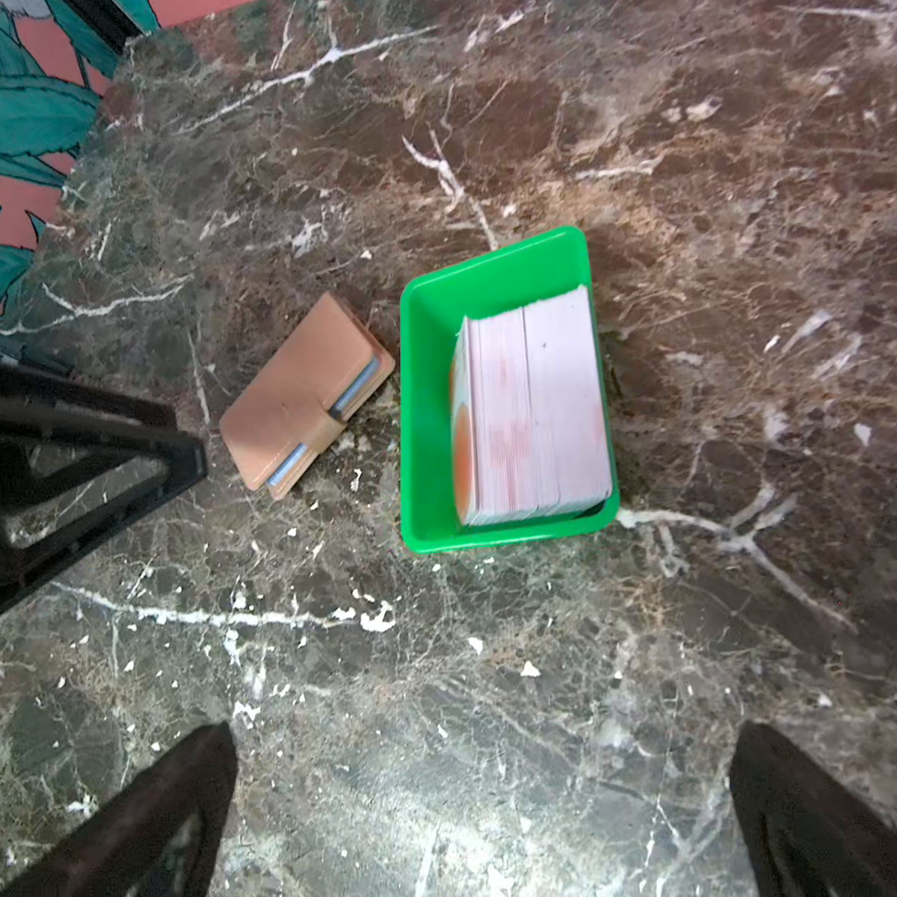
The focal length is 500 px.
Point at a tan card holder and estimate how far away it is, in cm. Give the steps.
Pixel: (332, 362)
Edge pixels: (240, 472), (363, 326)
Apparent size = √((363 − 240)² + (472 − 326)²) = 191 px
True size ≈ 10.8 cm
Depth = focal length × true size ÷ apparent size = 500 × 10.8 ÷ 191 = 28.3 cm
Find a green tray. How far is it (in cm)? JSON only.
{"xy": [537, 269], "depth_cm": 24.1}
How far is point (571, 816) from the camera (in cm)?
20.6
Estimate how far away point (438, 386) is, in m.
0.261
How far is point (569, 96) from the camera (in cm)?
30.4
